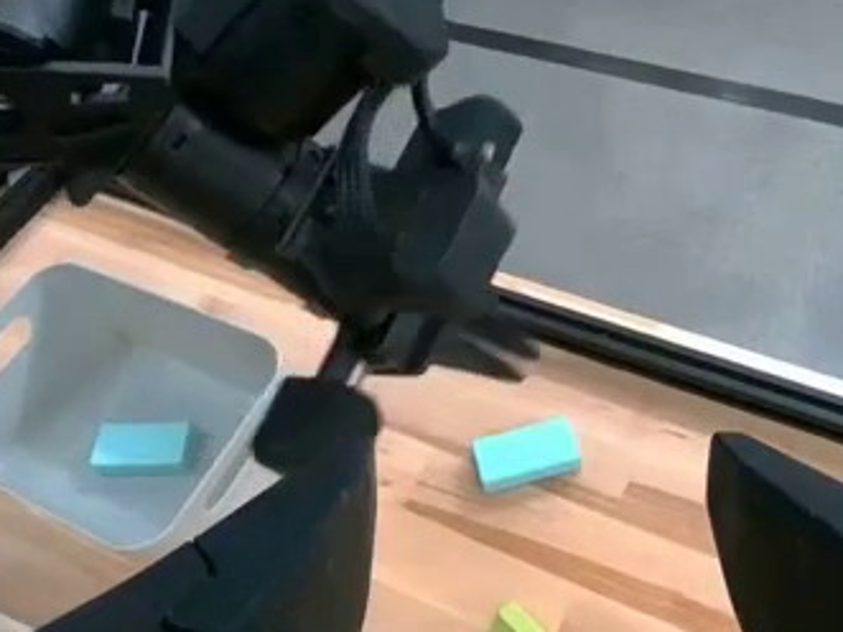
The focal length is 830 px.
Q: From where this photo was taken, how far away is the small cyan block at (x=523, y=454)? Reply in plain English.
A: The camera is 49.4 centimeters from the small cyan block at (x=523, y=454).
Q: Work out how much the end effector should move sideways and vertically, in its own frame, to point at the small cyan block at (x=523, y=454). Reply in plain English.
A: To center the small cyan block at (x=523, y=454) on the tool axis, the gripper moves 1.7 centimeters right and 19.0 centimeters down.
